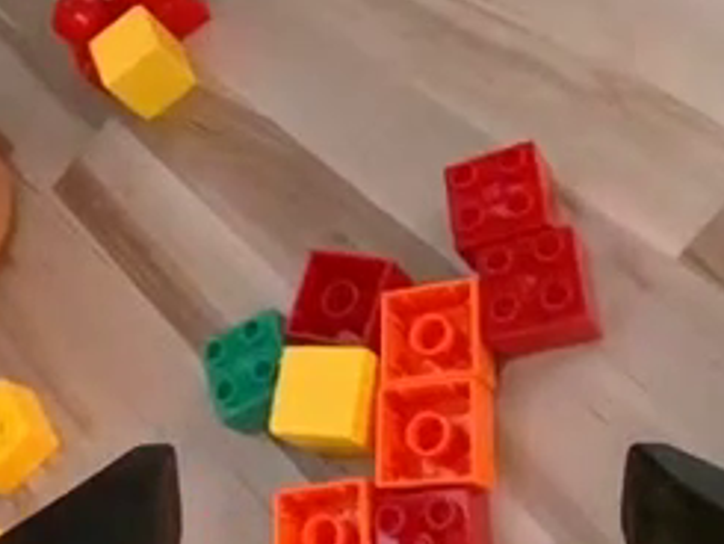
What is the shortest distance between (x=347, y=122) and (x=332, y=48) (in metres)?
0.04

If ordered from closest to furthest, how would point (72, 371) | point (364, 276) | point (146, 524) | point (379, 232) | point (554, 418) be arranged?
point (146, 524), point (554, 418), point (364, 276), point (379, 232), point (72, 371)

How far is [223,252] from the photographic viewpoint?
38.0cm

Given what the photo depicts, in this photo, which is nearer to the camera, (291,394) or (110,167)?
(291,394)

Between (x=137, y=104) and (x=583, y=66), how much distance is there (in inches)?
7.52

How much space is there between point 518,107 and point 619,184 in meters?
0.05

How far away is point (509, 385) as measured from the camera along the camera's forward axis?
1.005 feet

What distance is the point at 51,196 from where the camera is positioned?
43.8cm

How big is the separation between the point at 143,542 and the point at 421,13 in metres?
0.32

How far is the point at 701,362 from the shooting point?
0.28m

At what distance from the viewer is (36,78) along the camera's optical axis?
47.7 centimetres

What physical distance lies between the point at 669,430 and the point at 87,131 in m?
0.29

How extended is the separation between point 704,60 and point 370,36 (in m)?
0.13

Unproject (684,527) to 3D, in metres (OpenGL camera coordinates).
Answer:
(0.030, -0.024, -0.091)

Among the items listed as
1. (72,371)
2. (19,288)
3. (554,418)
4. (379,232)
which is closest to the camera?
(554,418)

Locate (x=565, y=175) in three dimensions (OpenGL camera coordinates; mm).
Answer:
(68, 32, -327)

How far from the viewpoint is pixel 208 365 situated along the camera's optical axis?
1.099 ft

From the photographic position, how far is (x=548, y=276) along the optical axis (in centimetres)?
29.6

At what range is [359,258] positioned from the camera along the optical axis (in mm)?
321

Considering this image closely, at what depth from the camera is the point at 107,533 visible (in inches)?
3.14

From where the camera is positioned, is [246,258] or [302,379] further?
[246,258]

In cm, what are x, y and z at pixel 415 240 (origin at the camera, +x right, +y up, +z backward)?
(1.8, 1.1, -34.3)

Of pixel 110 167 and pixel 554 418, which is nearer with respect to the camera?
pixel 554 418
